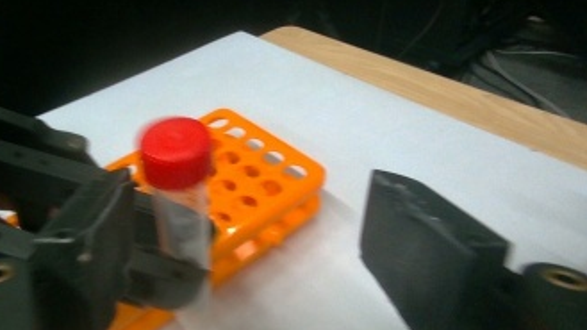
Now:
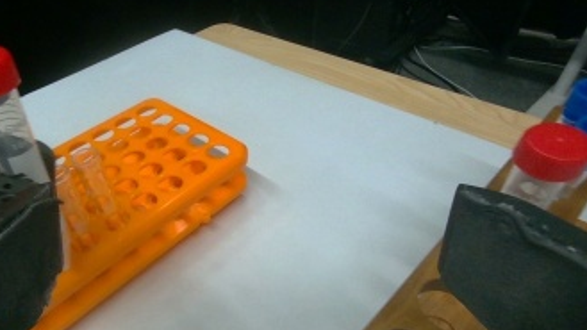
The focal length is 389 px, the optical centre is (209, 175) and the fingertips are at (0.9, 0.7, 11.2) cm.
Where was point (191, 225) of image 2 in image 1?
[262, 247]
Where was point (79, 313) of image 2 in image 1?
out of view
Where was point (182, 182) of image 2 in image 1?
[257, 203]
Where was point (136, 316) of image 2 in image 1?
out of view
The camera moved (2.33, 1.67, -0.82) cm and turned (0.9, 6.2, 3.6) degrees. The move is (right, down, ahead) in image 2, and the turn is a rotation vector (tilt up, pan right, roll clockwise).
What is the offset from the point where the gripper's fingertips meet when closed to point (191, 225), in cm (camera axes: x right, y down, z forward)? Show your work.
In image 1: (262, 247)
Lens distortion: small
Without the rotation = (262, 247) rotated by (-0.9, -6.2, -3.6) degrees = (224, 250)
Parallax in x = 224 - 191 = 33 px
Pixels from centre = 224 - 209 = 15 px
Depth = (focal length · move right - pixels from centre · move ahead) / parallax = (389 · 2.33 - 15 · (-0.82)) / 33 = (906.37 - (-12.3)) / 33 = 918.67 / 33 = 27.8 cm
Right of the camera = (x - centre x) · depth / focal length = (191 - 209) · 27.8 / 389 = -1.3 cm
Down from the camera = (y - centre y) · depth / focal length = (225 - 175) · 27.8 / 389 = 3.6 cm
From the fingertips = (right, down, depth) - fingertips = (-1.3, 3.6, 27.8) - (0.9, 0.7, 11.2) = (-2.2, 2.9, 16.6) cm
Between the fingers? no
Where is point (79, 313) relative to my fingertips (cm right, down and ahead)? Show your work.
In image 1: out of view, so can't triangulate
Estimated depth ≈ 23.5 cm
Right of the camera = (x - centre x) · depth / focal length = (79 - 209) · 23.5 / 389 = -7.9 cm
Down from the camera = (y - centre y) · depth / focal length = (313 - 175) · 23.5 / 389 = 8.3 cm
From the fingertips = (right, down, depth) - fingertips = (-7.9, 8.3, 23.5) - (0.9, 0.7, 11.2) = (-8.8, 7.6, 12.3) cm
Between the fingers? no
